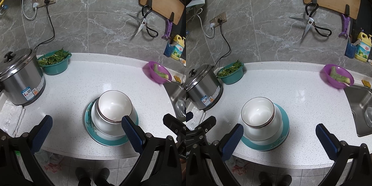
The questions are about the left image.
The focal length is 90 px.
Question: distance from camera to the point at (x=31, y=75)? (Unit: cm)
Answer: 30 centimetres

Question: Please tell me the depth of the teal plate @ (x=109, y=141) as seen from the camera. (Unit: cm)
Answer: 27 centimetres

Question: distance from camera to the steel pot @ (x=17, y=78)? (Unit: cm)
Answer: 25 centimetres

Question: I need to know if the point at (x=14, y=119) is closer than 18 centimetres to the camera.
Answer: No

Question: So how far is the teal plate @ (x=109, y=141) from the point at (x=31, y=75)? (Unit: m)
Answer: 0.41 metres

